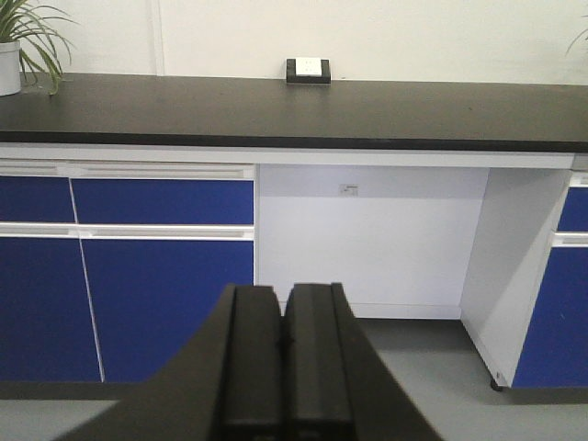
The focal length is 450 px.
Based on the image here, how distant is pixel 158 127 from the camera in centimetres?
94.4

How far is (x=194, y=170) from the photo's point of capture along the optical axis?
97.0 centimetres

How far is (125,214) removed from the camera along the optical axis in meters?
1.009

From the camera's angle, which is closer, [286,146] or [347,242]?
[286,146]

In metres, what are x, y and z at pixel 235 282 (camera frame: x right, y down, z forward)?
(-0.108, 0.191, 1.053)

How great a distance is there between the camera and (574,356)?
1.169m

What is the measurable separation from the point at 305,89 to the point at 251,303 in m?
1.335

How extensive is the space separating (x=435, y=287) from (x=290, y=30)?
0.973 meters

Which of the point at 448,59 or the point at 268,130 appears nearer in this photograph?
the point at 268,130

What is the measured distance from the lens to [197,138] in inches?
35.76

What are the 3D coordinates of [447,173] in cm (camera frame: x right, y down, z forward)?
(48.7, -8.0, 133.5)

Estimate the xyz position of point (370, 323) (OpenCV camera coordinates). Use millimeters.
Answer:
(307, 427, 1572)

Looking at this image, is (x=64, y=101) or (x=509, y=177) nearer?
(x=64, y=101)

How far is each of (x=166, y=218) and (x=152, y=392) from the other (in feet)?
3.184

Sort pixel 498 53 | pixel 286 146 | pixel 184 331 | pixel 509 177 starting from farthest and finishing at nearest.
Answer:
1. pixel 498 53
2. pixel 509 177
3. pixel 184 331
4. pixel 286 146

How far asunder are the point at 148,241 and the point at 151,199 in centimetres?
10.3

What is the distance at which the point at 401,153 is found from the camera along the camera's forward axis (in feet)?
3.077

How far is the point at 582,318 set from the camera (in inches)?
44.18

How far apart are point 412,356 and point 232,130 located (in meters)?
0.953

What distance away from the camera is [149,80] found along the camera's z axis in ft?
4.782

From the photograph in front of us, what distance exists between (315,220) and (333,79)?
511 mm

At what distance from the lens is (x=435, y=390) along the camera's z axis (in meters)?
1.304

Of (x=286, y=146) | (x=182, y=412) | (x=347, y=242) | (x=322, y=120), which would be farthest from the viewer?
(x=347, y=242)
